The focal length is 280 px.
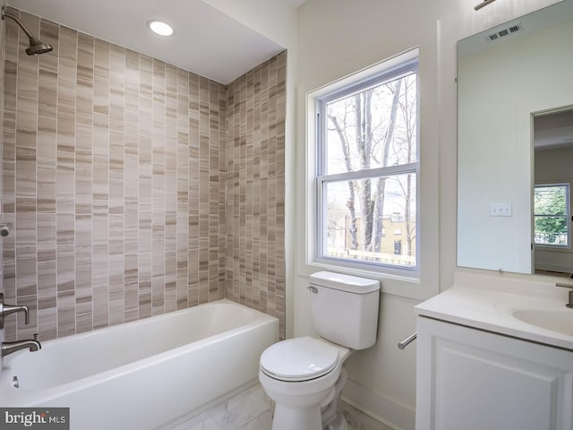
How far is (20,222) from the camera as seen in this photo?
1.68 m

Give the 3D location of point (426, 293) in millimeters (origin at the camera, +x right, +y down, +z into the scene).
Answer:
(728, 407, 1440)

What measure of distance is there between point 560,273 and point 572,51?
34.6 inches

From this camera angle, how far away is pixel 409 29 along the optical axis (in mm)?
1530

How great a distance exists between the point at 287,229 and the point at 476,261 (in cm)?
122

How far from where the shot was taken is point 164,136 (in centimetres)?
226

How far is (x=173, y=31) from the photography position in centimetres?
187

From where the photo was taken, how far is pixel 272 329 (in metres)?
2.10

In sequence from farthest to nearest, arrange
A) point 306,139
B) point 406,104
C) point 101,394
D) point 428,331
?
1. point 306,139
2. point 406,104
3. point 101,394
4. point 428,331

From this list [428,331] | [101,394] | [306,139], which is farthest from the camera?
[306,139]

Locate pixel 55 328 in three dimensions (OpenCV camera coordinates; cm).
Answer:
(-149, 73, 179)

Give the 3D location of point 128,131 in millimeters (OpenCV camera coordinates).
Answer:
(-1184, -627, 2076)

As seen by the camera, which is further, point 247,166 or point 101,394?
point 247,166

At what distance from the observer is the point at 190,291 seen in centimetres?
242

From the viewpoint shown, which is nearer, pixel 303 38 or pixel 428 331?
pixel 428 331

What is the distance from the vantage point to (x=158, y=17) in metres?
1.73

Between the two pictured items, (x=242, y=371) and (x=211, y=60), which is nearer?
(x=242, y=371)

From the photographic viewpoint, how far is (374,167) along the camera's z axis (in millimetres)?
1854

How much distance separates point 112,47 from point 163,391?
90.8 inches

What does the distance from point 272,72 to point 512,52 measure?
1.55 metres

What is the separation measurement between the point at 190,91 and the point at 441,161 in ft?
6.81

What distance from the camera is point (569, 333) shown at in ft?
3.20

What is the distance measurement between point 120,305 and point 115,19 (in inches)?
75.8
